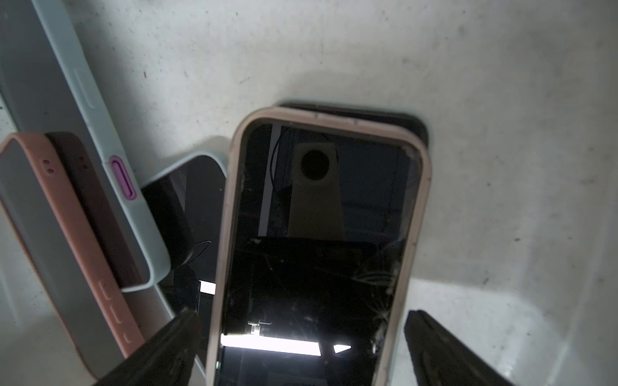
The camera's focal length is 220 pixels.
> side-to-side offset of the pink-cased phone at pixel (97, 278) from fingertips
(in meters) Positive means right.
-0.110
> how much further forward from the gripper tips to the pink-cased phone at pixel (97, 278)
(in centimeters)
2.1
